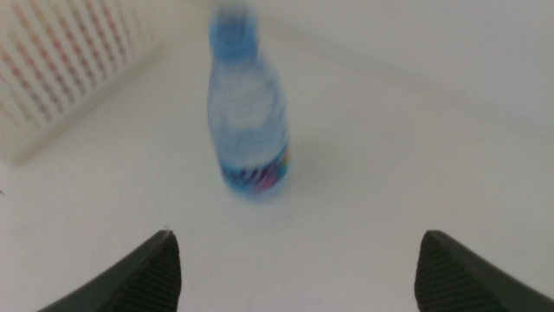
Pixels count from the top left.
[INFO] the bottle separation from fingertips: 21.4 cm
